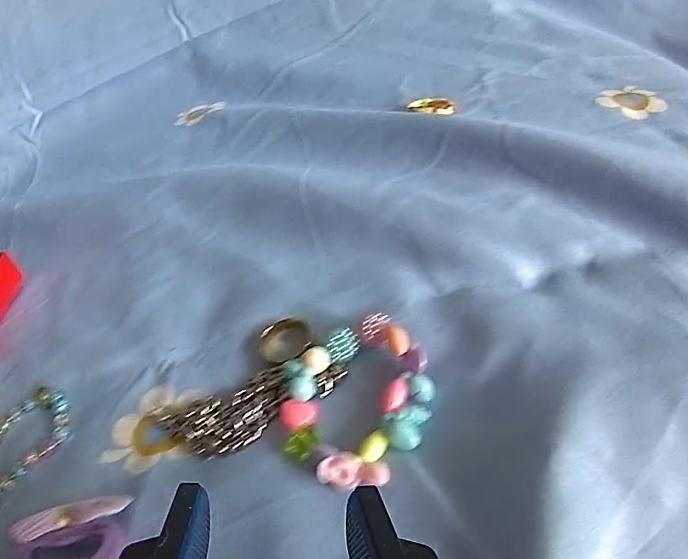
Input: Straight-line distance, point (481, 244) to point (51, 270) in centimetres? Roughly is fine.
Output: 30
Input: Distance of point (30, 356) from the lens in centimetres? Roughly is fine.
Output: 27
Input: Point (231, 395) is how far from the camera in centimetres? Roughly is fine.
Output: 21
Input: distance from camera to point (481, 244) in centimetres? Roughly is fine.
Output: 22
Input: Say the depth of point (518, 96). In centimetres, please. Roughly is fine.
Output: 32
Input: Which is closer: point (105, 204), point (105, 66)?
Output: point (105, 204)
Input: what is distance of point (51, 270) to the camera
In centimetres, please. Roughly is fine.
Output: 34
